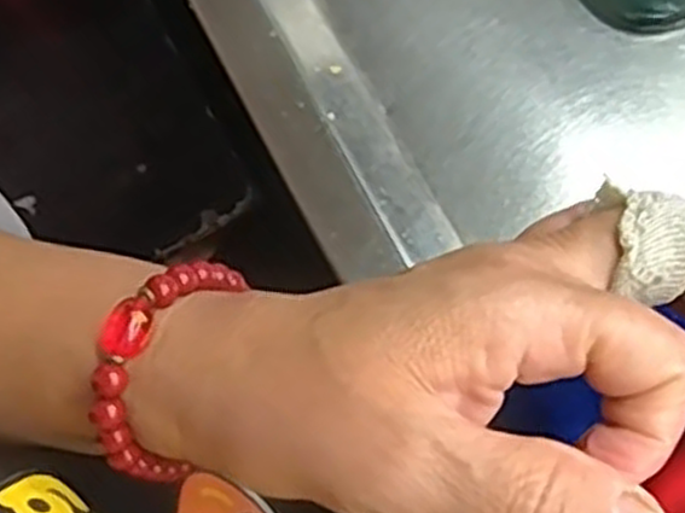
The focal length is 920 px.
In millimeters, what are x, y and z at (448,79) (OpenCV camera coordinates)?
(41, -67, 349)

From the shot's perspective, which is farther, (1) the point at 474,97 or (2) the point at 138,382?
(1) the point at 474,97

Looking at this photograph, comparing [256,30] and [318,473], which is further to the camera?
[256,30]

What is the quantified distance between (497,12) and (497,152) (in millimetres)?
58

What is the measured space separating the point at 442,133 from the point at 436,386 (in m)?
0.172

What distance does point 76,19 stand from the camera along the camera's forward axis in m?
0.730

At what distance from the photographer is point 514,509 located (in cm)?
17.5

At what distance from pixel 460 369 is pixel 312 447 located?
0.034 metres

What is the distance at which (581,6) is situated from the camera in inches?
13.75

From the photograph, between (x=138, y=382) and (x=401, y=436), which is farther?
(x=138, y=382)

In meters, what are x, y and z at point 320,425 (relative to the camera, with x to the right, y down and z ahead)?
(-0.004, 0.034, 0.185)

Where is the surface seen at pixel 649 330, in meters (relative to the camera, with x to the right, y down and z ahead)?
(0.066, 0.016, 0.190)

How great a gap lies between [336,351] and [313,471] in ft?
0.081

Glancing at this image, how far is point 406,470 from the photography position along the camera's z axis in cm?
17.8

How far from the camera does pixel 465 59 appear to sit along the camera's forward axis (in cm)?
35.1

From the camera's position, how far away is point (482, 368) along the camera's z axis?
0.621ft

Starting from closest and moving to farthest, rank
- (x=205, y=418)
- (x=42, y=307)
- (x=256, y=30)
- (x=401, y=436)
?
(x=401, y=436) < (x=205, y=418) < (x=42, y=307) < (x=256, y=30)

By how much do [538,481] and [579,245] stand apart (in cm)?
6.4

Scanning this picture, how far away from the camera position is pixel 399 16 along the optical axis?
35.8 centimetres

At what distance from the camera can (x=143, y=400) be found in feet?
0.696

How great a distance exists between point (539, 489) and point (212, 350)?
7.7 cm

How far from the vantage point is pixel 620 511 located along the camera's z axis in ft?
0.591

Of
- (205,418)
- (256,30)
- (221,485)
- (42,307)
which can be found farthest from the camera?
(256,30)
